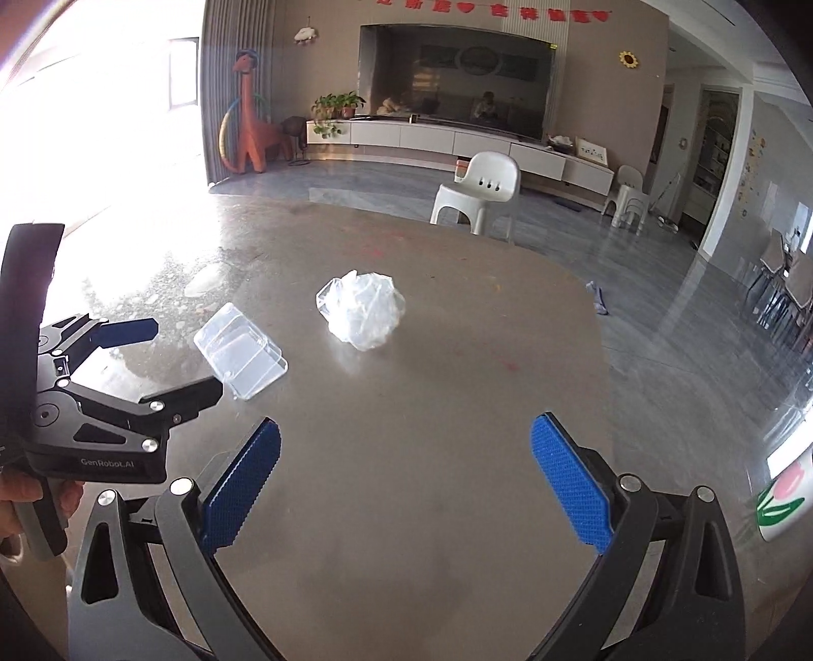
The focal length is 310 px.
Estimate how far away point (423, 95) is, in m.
1.987
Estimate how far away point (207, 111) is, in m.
1.604
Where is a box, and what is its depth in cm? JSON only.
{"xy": [242, 356], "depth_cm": 25.4}
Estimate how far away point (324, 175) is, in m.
2.238
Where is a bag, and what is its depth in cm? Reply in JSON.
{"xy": [364, 310], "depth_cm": 26.7}
